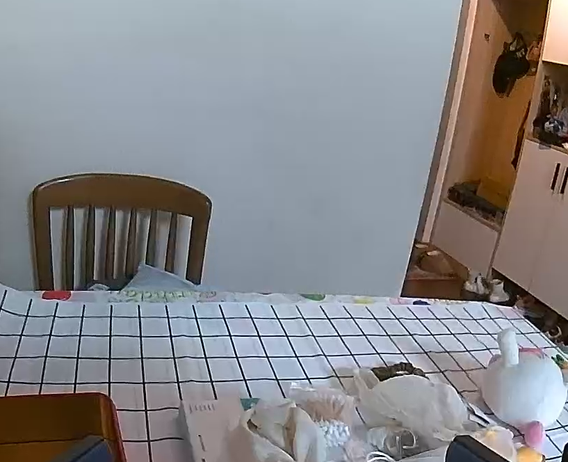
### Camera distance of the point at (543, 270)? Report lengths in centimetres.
Roughly 252.5 cm.

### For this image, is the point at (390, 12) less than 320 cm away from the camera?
yes

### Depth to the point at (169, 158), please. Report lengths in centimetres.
Its depth is about 133.4 cm.

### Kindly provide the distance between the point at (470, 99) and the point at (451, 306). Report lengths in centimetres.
They're about 271.5 cm apart.

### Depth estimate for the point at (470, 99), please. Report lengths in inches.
Roughly 126.2 in from the viewpoint.

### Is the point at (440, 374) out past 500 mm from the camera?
yes

